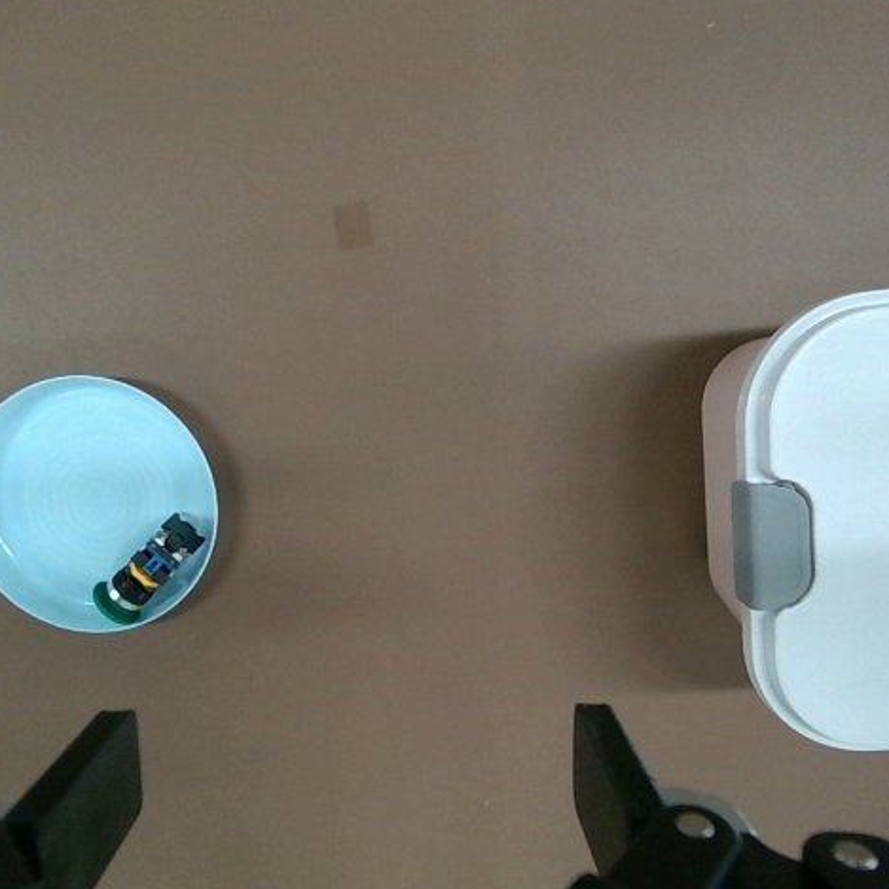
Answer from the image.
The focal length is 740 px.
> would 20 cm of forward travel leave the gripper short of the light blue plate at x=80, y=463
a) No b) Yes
b
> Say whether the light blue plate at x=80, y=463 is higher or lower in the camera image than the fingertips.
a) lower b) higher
b
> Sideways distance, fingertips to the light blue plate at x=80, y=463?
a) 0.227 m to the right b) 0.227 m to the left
b
